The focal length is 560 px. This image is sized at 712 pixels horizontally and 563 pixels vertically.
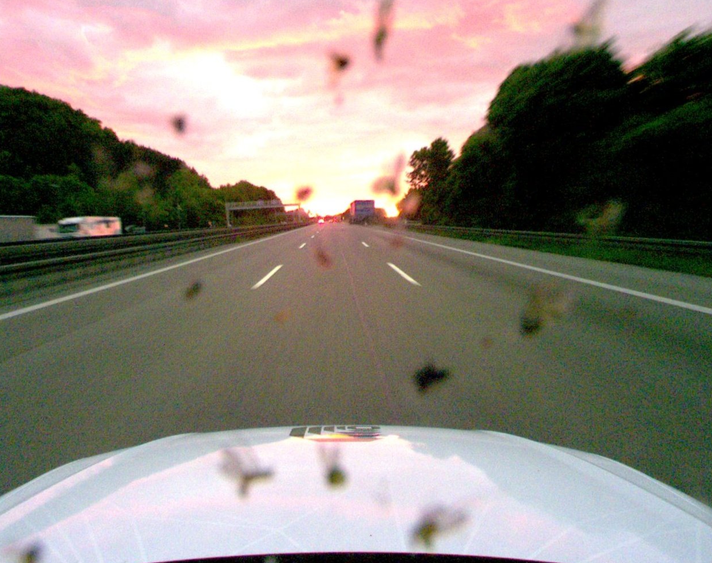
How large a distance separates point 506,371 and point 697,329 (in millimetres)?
3584

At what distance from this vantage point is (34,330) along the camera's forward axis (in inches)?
331

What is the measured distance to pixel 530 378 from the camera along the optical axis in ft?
18.3

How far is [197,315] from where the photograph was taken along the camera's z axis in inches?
375

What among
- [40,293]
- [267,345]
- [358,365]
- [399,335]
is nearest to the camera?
[358,365]

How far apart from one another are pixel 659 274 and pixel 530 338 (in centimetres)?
853

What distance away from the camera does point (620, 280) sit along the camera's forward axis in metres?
13.0

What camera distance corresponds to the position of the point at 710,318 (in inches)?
328

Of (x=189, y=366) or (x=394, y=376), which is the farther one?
(x=189, y=366)

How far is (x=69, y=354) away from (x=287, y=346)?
2.68 metres

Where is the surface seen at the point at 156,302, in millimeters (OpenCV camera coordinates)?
(-4103, 403, 11299)

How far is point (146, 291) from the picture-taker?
13.3 metres

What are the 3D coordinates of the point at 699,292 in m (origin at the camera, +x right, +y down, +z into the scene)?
(6.46, 0.16, 10.94)

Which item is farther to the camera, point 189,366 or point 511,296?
point 511,296

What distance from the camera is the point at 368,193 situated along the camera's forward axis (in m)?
71.2

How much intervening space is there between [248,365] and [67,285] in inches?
442

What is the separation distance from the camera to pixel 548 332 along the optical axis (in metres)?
7.77

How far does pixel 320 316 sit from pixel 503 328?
296 centimetres

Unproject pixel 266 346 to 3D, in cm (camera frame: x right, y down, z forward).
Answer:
(-114, 79, 705)

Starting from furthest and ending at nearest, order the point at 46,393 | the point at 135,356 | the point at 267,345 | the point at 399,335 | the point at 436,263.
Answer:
1. the point at 436,263
2. the point at 399,335
3. the point at 267,345
4. the point at 135,356
5. the point at 46,393

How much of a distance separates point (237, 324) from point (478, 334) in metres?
3.61

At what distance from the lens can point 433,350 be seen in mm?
6736

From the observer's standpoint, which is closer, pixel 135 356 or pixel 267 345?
pixel 135 356
